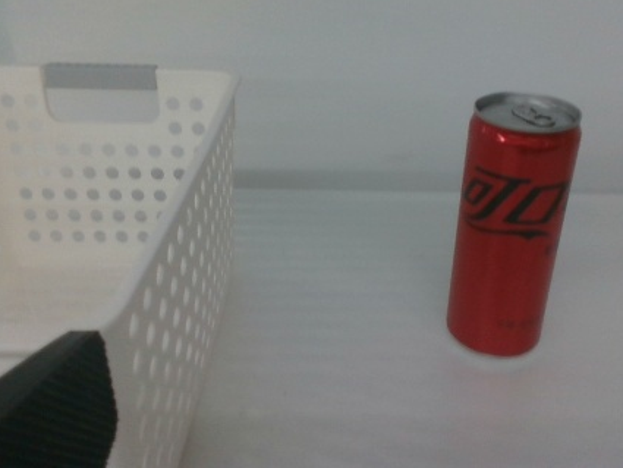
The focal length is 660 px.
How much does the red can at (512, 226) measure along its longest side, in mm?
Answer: about 149 mm
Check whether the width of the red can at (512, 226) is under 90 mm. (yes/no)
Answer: yes
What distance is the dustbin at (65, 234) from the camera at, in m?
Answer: about 0.455 m
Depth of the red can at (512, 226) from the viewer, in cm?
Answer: about 34.2 cm
